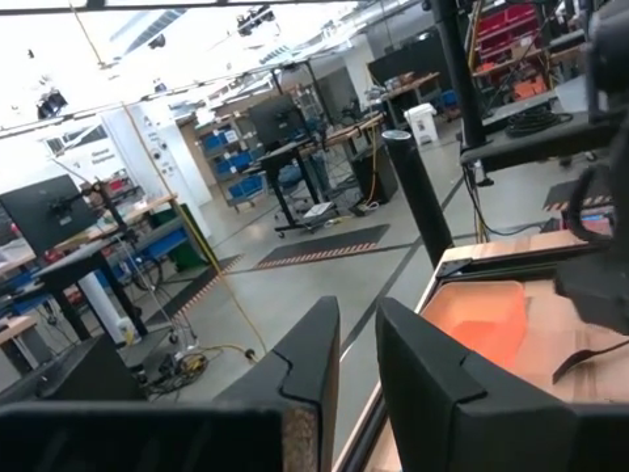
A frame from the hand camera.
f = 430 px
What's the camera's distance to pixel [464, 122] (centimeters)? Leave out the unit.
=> 108.5
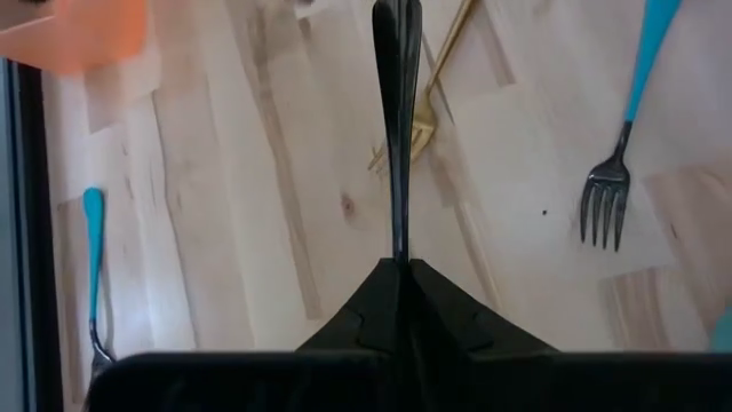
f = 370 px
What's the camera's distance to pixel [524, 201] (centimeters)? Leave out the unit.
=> 22.2
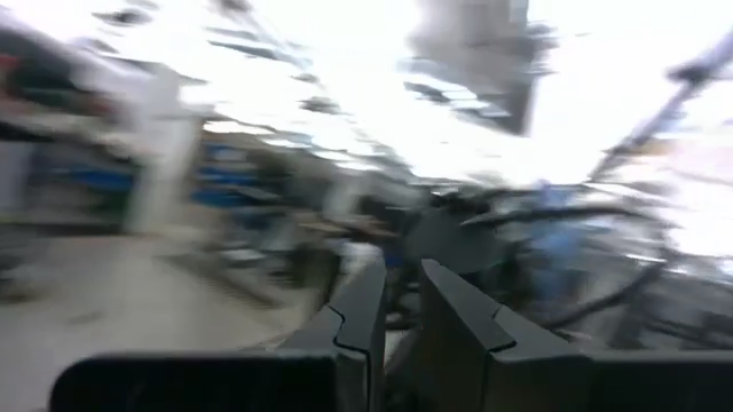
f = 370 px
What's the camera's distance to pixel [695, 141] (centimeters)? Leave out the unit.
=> 325.6
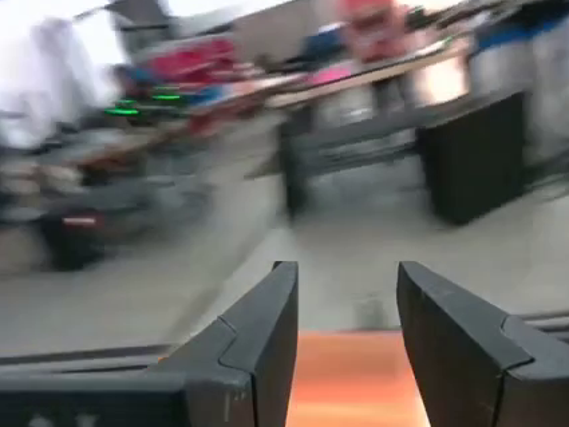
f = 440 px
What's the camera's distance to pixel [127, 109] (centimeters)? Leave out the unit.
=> 379.9
